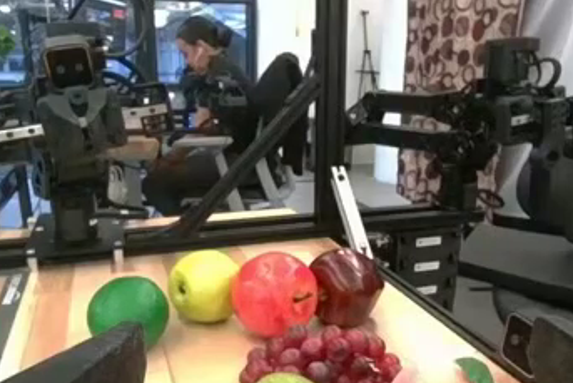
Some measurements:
Operator: With the picture turned half a revolution, where would the lime located at column 127, row 300 lie relative to the gripper, right or left?
Robot: right
Operator: Tapping the dark red apple located at column 346, row 271 on its right side as the camera sees it: will that move the dark red apple located at column 346, row 271 away from the lime located at column 127, row 300?
Robot: no
